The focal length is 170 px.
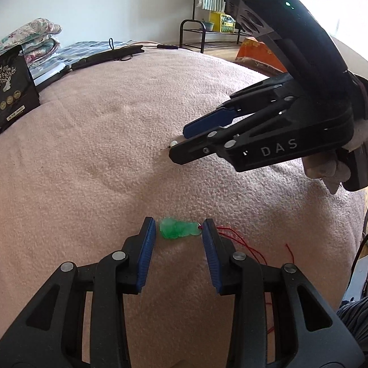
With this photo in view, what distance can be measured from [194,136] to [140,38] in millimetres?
1998

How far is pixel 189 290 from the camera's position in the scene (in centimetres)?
10.2

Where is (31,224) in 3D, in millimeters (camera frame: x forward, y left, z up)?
(112, 139, -39)

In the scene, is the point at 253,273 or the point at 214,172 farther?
the point at 214,172

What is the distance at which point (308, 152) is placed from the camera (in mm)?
75

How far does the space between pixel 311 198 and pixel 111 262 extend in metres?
0.187

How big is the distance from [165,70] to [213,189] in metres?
0.285

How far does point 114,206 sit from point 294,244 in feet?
0.511

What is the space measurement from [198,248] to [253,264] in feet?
0.179

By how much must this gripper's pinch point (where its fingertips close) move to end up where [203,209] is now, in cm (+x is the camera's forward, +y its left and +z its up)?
(0.5, -2.1, 1.1)

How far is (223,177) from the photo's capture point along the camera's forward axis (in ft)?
0.511

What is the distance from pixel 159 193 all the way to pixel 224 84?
0.809 ft

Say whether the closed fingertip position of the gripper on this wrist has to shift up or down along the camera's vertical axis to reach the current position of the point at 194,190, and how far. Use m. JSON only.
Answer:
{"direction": "up", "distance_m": 0.026}

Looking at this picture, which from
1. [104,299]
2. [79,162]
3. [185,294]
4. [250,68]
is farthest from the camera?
[250,68]

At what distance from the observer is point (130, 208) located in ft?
0.436

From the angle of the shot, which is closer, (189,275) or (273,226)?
(189,275)

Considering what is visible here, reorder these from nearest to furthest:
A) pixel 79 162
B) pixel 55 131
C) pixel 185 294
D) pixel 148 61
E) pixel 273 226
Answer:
1. pixel 185 294
2. pixel 273 226
3. pixel 79 162
4. pixel 55 131
5. pixel 148 61

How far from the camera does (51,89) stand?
0.276 metres

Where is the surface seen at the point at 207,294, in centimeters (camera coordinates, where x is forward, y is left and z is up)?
(10.1, -1.6, -7.5)

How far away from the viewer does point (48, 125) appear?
0.191 m

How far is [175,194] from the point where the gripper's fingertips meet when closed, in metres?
0.026

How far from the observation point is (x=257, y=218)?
135 mm

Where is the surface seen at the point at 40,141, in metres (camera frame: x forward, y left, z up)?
(0.172, 0.193, 0.055)

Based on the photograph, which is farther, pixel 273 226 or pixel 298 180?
pixel 298 180

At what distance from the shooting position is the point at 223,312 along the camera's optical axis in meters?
0.093

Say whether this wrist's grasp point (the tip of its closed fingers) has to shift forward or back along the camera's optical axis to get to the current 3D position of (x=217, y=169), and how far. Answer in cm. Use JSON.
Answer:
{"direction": "forward", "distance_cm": 2.9}

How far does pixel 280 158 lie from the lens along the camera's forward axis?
8.3 centimetres
